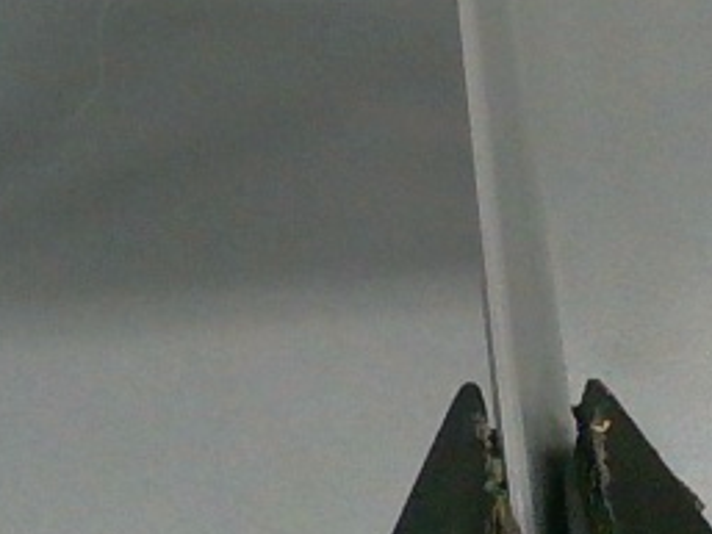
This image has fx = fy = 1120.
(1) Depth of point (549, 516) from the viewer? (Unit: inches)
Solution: ~3.5 in
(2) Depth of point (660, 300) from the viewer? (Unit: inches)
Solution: ~4.4 in
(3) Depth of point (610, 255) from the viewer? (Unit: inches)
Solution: ~4.5 in
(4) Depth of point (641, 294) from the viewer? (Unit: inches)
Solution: ~4.4 in
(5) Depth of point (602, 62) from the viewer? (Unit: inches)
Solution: ~5.1 in
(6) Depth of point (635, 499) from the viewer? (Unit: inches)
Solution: ~3.2 in
